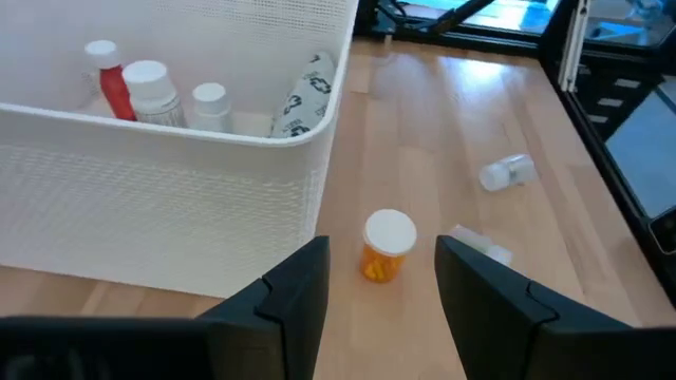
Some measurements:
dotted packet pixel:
(303, 94)
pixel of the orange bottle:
(386, 245)
